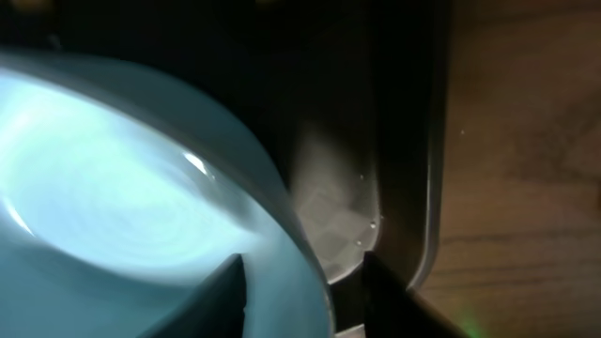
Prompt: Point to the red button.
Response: This image doesn't seem to have a red button in it.

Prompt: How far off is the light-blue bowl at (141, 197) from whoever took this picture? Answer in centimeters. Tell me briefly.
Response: The light-blue bowl at (141, 197) is at a depth of 10.4cm.

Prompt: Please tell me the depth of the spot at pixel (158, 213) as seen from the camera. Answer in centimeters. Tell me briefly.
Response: Seen from the camera, the spot at pixel (158, 213) lies at a depth of 10.7cm.

